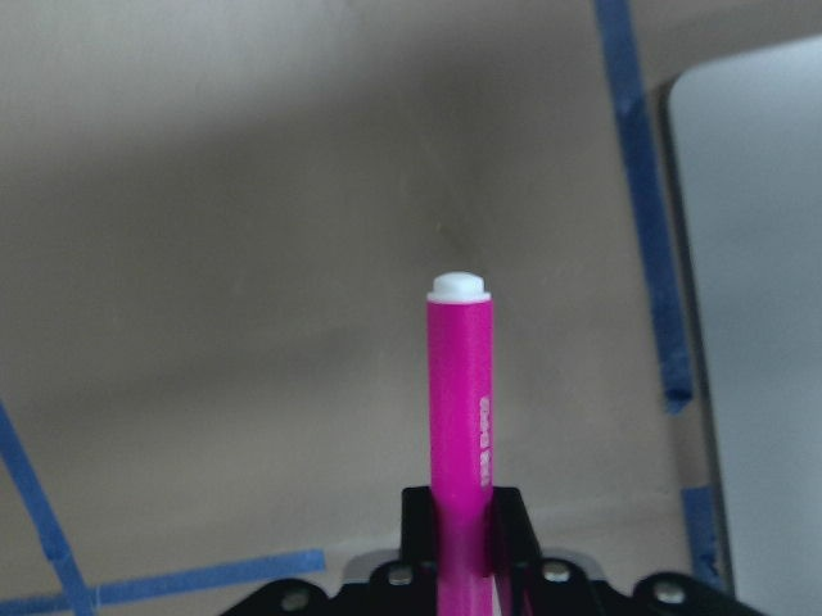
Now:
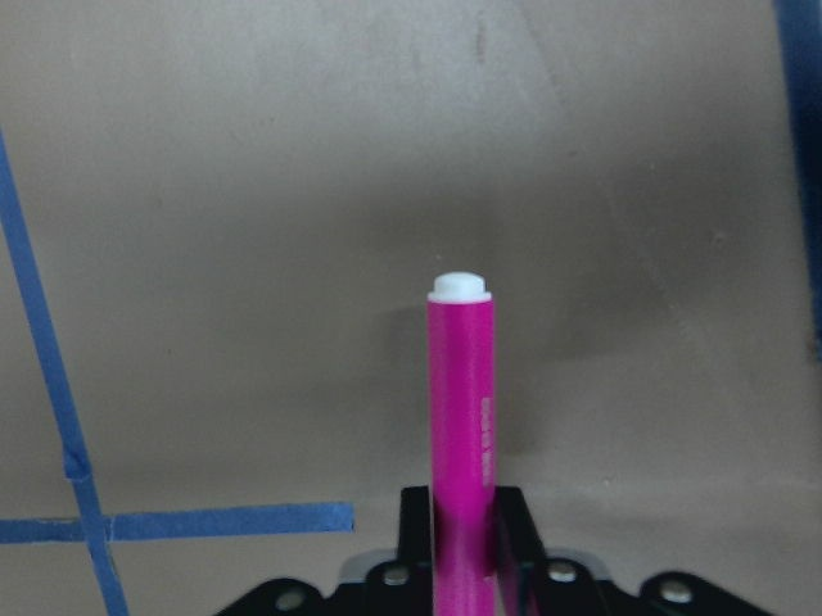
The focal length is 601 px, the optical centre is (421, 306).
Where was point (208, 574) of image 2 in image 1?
out of view
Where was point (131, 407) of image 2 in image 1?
[107, 494]
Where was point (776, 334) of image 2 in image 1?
[639, 395]
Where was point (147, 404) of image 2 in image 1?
[123, 491]
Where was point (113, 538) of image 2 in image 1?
[100, 604]
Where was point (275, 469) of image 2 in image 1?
[251, 529]
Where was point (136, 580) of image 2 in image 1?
out of view
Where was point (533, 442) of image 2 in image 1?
hidden
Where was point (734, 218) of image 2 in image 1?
[607, 317]
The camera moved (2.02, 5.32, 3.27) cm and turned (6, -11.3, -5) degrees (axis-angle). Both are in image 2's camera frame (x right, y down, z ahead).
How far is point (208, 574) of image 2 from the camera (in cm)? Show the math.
In image 1: out of view, so can't triangulate
Estimated depth ≈ 21.8 cm
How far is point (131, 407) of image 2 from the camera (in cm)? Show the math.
In image 1: (107, 494)
Lens distortion: small
Corrected for the turn = (107, 494) rotated by (-6, 11.3, 5) degrees = (221, 525)
Disparity in y = 525 - 407 = 118 px
Pixels from centre = 525 - 306 = 219 px
Depth = (focal length · move down - pixels from centre · move ahead) / disparity = (601 · 5.32 - 219 · 3.27) / 118 = (3197.32 - 716.13) / 118 = 2481.19 / 118 = 21.0 cm
